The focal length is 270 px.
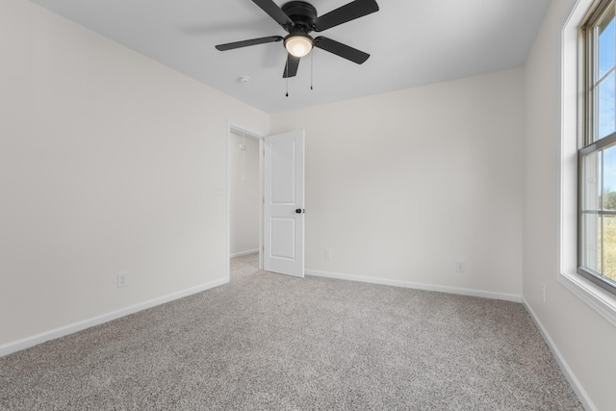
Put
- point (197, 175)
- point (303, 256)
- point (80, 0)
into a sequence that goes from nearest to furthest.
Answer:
1. point (80, 0)
2. point (197, 175)
3. point (303, 256)

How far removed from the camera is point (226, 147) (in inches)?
137

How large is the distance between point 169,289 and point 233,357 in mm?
1470

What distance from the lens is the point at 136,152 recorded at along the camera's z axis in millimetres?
2559

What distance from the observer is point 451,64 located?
8.86ft

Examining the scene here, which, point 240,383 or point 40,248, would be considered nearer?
point 240,383

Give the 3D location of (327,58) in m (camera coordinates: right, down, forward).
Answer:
(0.19, -1.42, 2.61)

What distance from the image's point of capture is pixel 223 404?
53.2 inches

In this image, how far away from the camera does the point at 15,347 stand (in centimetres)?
184

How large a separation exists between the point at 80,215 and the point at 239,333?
5.24ft

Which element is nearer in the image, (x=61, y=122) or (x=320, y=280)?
(x=61, y=122)

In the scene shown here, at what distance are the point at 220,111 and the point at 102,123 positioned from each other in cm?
139

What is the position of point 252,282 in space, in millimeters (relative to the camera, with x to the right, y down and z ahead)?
(-719, 1000, 3500)

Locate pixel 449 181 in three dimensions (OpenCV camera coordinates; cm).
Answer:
(161, -27, 308)

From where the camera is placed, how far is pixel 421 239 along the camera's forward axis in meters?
3.22

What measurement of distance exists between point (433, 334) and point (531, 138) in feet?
6.35

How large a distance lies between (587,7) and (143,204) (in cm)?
351

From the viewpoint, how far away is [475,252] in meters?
2.95

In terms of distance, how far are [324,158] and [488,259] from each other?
2318 mm

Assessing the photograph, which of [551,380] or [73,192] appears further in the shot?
[73,192]

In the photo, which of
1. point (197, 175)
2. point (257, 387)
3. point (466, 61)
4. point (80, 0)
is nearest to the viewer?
point (257, 387)

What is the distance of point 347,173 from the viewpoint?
12.1 ft

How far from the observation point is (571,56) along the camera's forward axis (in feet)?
5.43
